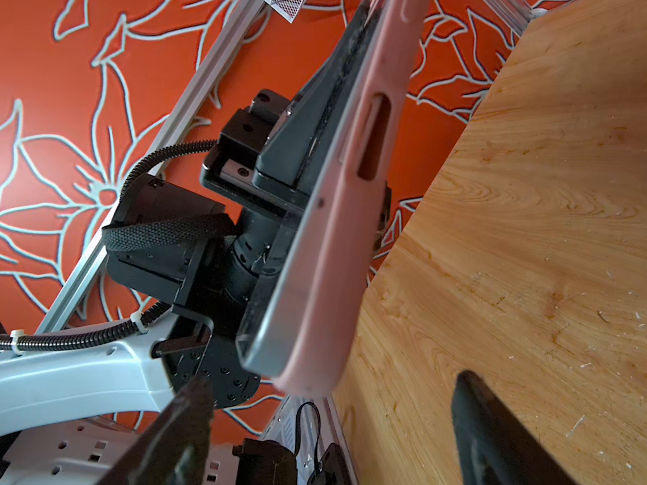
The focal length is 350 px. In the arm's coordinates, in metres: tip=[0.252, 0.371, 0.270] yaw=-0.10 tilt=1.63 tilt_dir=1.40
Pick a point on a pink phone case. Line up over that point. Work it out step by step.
Pink phone case: pixel (365, 191)
Going straight down, the gripper lands: below the image
Gap right in the image ≈ 0.048 m
Gap up in the image ≈ 0.000 m
Image right, in the arm's axes = (cos(yaw), sin(yaw)) = (cos(-0.10), sin(-0.10)) = (0.995, -0.100)
Image up, in the arm's axes = (-sin(yaw), cos(yaw)) = (0.100, 0.995)
Move = gap right × image right + gap up × image up = 0.048 × (0.995, -0.100) + 0.000 × (0.100, 0.995) = (0.048, -0.005) m
Goal = tip + move = (0.252, 0.371) + (0.048, -0.005) = (0.300, 0.366) m
Length of the move = √(0.048² + (-0.005)²) = 0.048 m
Lined up to begin with (within 0.02 m)? 0.048 ≥ 0.02, so no
